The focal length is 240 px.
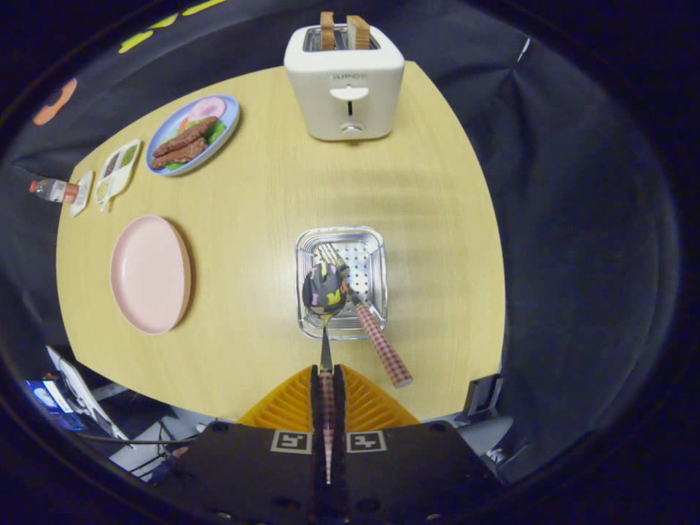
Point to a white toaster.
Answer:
(344, 84)

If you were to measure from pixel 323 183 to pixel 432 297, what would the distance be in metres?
0.231

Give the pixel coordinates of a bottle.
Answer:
[52, 189]

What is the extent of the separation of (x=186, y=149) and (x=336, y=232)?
1.003 ft

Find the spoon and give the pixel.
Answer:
[325, 292]

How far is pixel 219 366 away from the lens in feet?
0.929

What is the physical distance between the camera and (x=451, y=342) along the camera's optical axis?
0.292 meters

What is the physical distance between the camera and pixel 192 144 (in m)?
0.273

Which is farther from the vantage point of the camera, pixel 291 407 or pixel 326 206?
pixel 326 206

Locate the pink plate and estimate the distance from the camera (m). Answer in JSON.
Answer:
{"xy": [150, 273], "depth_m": 0.291}

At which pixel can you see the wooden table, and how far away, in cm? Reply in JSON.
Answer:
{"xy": [270, 182], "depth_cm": 30.8}

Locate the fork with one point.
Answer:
[372, 328]

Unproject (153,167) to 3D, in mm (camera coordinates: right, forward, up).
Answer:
(-356, 279, 208)

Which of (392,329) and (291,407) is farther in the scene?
(392,329)

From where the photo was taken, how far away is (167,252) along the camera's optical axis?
0.959 feet

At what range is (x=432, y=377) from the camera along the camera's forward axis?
287 mm

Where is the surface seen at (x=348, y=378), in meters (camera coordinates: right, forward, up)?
(0.000, 0.119, -0.076)

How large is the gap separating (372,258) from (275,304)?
14.4 centimetres

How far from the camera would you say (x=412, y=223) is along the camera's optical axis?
0.305 m

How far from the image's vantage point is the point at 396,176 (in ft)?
1.019

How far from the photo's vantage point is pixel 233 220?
303 mm

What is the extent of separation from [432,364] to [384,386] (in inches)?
2.98

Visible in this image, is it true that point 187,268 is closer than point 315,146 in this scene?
Yes
